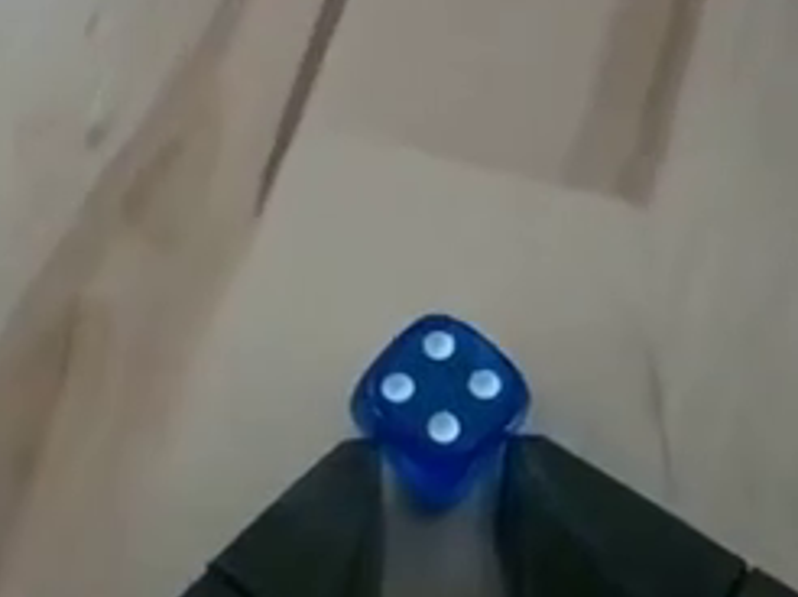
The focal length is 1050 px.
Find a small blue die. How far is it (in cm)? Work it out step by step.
Pixel: (439, 403)
Edge pixels: (381, 351), (494, 463)
Size in the image = sqrt((494 - 381)**2 + (463 - 351)**2) = 159 px
Physical size ~ 1.5 cm
Depth = focal length * physical size / size in the image = 1050 * 1.5 / 159 = 9.9 cm
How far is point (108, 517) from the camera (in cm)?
10.6
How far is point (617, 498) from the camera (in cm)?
9.0
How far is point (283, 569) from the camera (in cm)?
7.4
